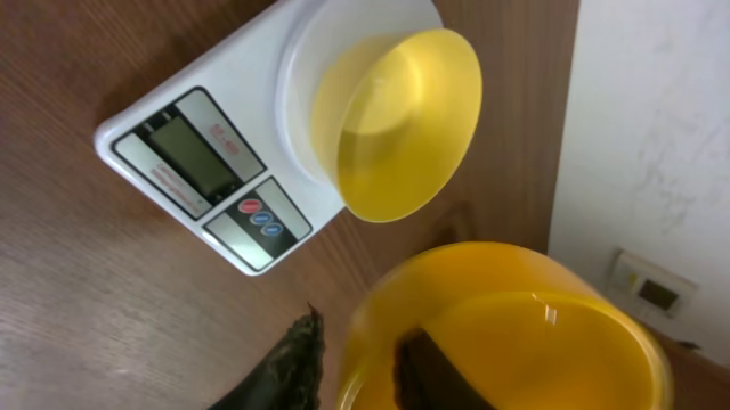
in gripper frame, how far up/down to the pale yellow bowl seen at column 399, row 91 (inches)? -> Move 1.2 in up.
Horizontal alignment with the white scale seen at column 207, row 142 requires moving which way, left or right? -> Confirmed: left.
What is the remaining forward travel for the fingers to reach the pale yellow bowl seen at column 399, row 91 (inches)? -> Around 7.6 in forward.
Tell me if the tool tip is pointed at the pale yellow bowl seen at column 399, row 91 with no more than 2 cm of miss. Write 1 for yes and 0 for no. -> 0
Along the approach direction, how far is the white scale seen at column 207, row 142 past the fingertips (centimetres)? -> I'd say 13.1 cm.
